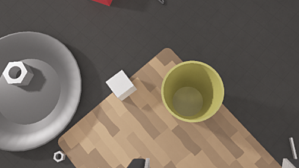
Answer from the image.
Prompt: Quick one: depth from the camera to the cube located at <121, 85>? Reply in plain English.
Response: The cube located at <121, 85> is at a depth of 0.380 m.

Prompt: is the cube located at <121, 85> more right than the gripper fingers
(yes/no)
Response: no

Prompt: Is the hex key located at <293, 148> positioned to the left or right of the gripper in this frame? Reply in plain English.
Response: The hex key located at <293, 148> lies to the gripper's right.

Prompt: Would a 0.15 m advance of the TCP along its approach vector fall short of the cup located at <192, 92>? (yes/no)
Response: yes

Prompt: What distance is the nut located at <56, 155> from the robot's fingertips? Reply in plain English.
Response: The nut located at <56, 155> is located 0.361 m from the end effector's fingertips.

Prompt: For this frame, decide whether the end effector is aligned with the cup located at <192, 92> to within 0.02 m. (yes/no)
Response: no

